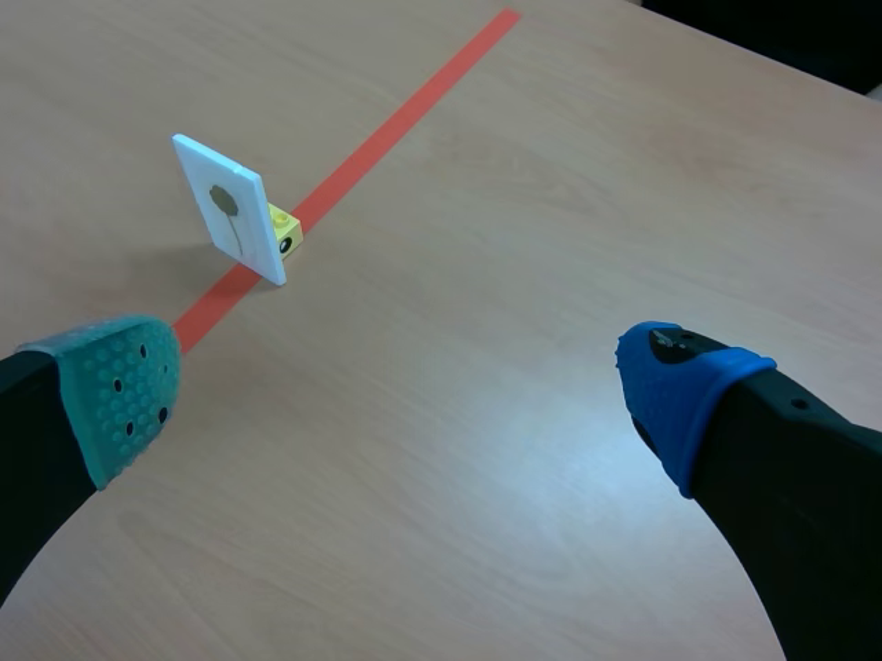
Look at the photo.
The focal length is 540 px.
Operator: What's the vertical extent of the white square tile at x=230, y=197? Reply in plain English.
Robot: I'd say 0.093 m.
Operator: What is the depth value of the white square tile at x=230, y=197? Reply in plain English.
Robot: 0.289 m from the camera.
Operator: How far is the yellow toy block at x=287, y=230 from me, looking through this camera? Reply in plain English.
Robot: Roughly 0.344 m from the viewpoint.
